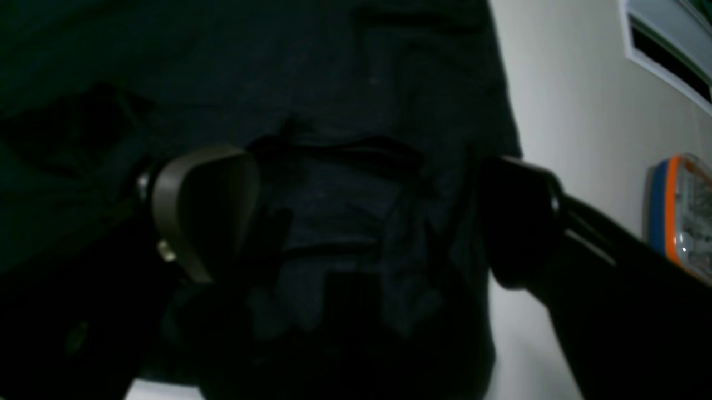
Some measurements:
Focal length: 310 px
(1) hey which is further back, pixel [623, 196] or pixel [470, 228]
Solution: pixel [623, 196]
